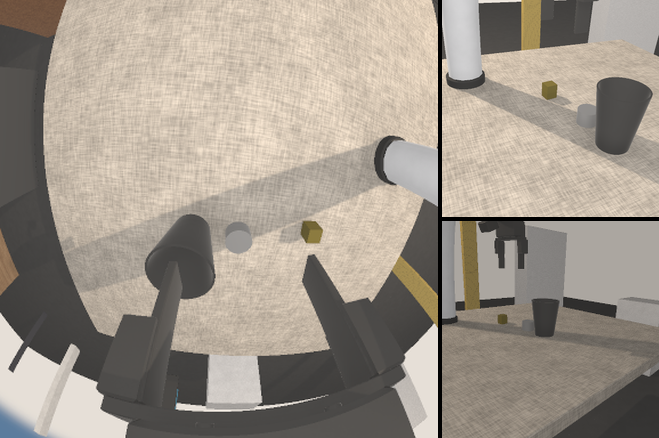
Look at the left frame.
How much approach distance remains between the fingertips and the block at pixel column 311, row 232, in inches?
About 6.5 in.
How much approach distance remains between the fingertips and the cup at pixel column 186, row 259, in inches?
About 6.5 in.
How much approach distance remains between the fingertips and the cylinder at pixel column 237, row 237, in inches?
About 6.7 in.
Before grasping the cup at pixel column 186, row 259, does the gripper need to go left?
Yes.
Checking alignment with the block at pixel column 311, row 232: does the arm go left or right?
Right.
